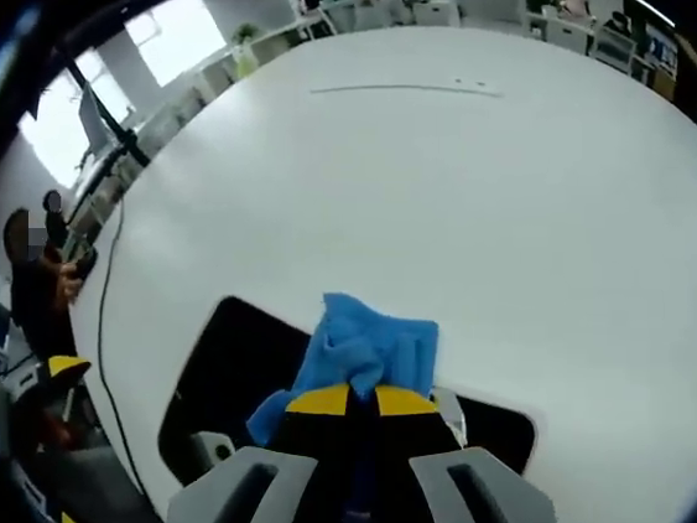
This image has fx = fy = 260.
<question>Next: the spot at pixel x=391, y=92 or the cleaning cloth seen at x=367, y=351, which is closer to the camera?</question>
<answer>The cleaning cloth seen at x=367, y=351, I think.</answer>
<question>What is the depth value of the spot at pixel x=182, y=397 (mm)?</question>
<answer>That's 155mm.</answer>
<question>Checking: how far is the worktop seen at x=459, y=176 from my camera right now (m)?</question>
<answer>It's roughly 0.197m from the lens.</answer>
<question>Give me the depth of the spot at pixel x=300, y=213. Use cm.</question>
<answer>Roughly 22.1cm from the viewpoint.</answer>
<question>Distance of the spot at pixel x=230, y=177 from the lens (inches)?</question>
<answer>It's 11.5in away.</answer>
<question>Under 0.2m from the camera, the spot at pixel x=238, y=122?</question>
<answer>no</answer>
